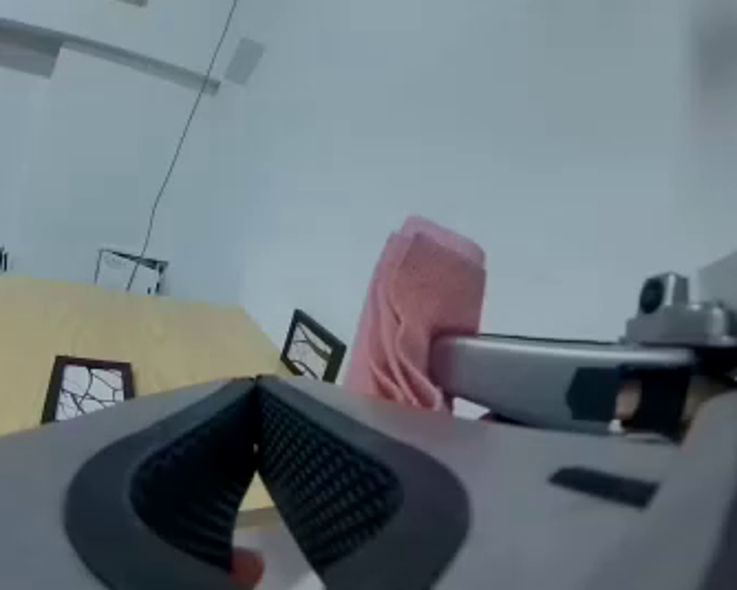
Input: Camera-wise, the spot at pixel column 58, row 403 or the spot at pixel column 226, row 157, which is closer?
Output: the spot at pixel column 58, row 403
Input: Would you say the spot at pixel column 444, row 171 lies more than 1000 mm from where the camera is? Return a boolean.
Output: false
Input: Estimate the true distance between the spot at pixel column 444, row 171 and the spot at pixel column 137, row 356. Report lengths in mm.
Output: 555 mm
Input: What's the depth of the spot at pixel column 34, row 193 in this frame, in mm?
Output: 760 mm
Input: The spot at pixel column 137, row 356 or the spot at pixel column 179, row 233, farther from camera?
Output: the spot at pixel column 179, row 233
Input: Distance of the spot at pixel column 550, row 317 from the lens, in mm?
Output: 380 mm
